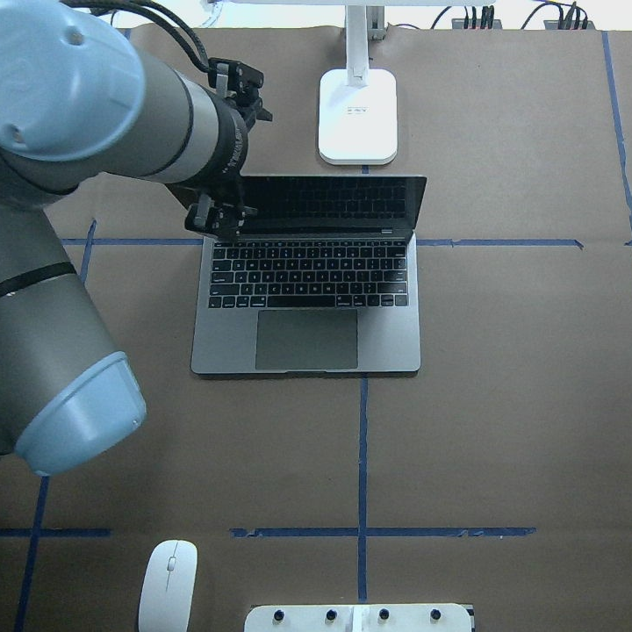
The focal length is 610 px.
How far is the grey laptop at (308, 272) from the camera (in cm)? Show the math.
Actual size ≈ 31.0 cm
Edge pixels: (198, 272), (417, 272)
Size in pixels = 417 − 198 = 219 px
Distance = focal length × actual size / size in pixels = 610 × 31.0 / 219 = 86.3 cm
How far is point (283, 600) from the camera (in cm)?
72.3
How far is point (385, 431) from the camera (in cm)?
79.8
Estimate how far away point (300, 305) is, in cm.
85.2
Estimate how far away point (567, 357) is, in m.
0.839
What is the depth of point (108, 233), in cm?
89.8
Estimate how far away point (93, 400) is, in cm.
35.1
